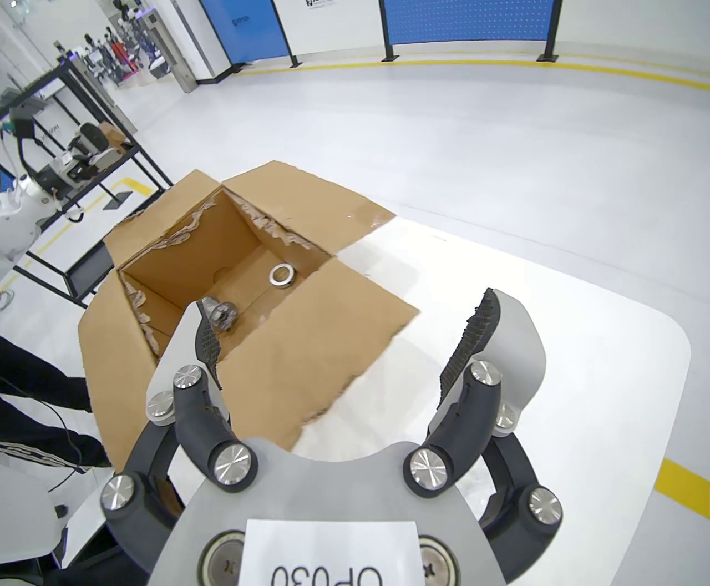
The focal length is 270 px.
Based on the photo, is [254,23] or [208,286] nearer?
[208,286]

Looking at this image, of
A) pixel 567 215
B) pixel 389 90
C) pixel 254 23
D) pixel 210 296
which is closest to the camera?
pixel 210 296

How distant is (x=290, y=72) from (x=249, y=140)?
1474mm

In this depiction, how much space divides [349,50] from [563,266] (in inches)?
124.15

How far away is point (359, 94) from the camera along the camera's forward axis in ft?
7.630

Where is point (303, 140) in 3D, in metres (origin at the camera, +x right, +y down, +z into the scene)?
(-0.298, -1.156, 2.146)

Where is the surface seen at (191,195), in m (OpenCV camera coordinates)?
(-0.279, -0.166, 0.502)

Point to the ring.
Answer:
(283, 274)

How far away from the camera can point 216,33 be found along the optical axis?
11.290 ft

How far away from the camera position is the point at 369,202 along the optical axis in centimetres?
38.0

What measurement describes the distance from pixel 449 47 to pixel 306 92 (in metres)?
1.414

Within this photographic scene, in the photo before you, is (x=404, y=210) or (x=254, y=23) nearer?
(x=404, y=210)

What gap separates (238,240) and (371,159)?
4.816ft

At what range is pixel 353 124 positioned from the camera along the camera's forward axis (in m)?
2.073

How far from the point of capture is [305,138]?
215.5 centimetres

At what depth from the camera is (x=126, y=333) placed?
360mm

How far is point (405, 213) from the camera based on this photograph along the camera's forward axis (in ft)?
4.653

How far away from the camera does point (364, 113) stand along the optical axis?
2.121 m

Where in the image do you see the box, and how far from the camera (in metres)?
(167,249), 0.482 metres
